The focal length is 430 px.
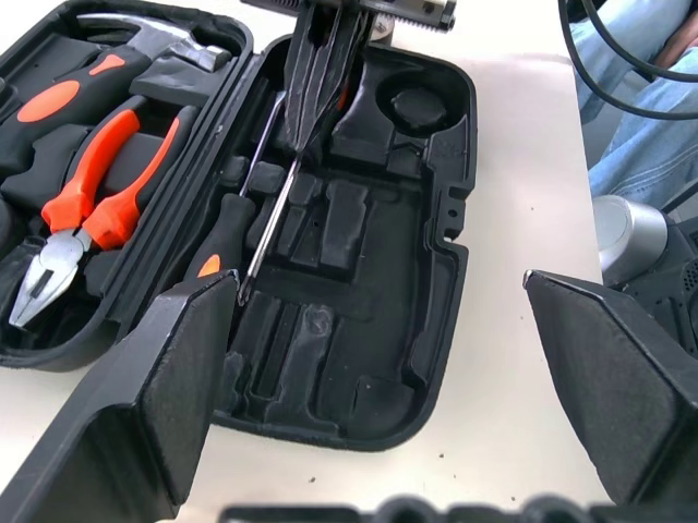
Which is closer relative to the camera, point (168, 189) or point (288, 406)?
point (288, 406)

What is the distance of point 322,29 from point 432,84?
0.10m

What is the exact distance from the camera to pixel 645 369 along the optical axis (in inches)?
2.46

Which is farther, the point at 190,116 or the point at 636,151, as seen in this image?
the point at 636,151

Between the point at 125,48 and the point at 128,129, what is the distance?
6.9cm

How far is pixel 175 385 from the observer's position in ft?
0.22

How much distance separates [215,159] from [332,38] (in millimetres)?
84

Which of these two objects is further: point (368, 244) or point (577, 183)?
point (577, 183)

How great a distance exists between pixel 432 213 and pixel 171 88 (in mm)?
173

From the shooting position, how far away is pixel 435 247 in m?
0.21

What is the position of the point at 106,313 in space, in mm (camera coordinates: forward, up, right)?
(183, -21, -103)

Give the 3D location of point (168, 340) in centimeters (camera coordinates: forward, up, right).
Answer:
(6.6, -1.2, -2.8)

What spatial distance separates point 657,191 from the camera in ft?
2.69

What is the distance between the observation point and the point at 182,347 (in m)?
0.07

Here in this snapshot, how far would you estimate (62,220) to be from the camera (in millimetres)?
204

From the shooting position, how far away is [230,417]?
167 mm

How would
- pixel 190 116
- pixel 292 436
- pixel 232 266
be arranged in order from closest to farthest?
pixel 292 436 < pixel 232 266 < pixel 190 116

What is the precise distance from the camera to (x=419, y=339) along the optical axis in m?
0.19

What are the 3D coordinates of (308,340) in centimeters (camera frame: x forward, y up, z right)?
(18.8, -3.3, -1.8)

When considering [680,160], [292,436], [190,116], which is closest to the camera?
[292,436]

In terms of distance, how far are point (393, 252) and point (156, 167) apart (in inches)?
5.18

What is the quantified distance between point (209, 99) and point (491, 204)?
0.17 meters

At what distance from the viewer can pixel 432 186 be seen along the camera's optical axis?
232 mm
